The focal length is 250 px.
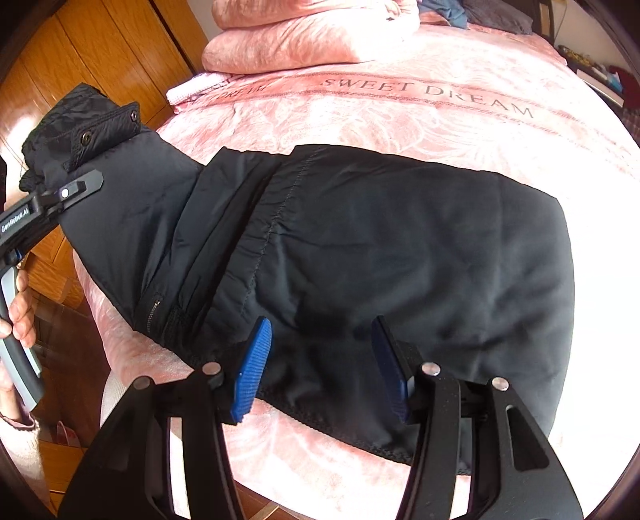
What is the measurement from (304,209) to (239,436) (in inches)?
7.10

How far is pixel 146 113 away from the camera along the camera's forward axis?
1.271m

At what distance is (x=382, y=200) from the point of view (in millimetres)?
156

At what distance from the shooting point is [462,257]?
0.130m

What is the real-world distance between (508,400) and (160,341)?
10.16 inches

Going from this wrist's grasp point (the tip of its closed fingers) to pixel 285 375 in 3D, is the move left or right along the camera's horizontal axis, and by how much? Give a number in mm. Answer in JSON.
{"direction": "left", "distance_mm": 24}

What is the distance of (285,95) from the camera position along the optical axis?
417 millimetres

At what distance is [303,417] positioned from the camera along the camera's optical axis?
0.400 ft

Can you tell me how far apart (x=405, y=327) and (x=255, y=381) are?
8.5cm

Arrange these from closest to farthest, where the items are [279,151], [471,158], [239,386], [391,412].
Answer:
[239,386], [391,412], [471,158], [279,151]

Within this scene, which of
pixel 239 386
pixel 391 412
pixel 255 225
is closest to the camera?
pixel 239 386

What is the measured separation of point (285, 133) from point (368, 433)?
375mm

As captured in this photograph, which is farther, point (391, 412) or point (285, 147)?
point (285, 147)

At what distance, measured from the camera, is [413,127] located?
27.2cm

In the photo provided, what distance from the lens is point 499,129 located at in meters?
0.235

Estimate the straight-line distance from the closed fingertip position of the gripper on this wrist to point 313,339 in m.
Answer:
0.015

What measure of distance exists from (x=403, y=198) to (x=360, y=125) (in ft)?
0.680

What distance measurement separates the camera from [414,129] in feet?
0.882

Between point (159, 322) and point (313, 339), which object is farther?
point (159, 322)

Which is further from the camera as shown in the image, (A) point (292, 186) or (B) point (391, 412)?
(A) point (292, 186)

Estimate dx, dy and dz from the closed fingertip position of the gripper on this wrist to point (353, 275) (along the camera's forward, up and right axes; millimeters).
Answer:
(17, 29, 18)

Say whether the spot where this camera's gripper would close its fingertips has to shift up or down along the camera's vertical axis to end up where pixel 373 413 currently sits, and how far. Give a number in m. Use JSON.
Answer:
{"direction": "down", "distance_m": 0.043}

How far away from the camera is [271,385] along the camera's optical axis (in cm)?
13.5

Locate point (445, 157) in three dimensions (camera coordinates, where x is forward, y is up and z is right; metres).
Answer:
(0.234, 0.119, 0.140)

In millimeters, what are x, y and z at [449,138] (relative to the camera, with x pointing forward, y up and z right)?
(247, 154, 158)

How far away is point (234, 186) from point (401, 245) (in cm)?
19.0

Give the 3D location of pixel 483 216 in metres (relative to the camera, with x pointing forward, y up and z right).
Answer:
(0.132, 0.030, 0.104)
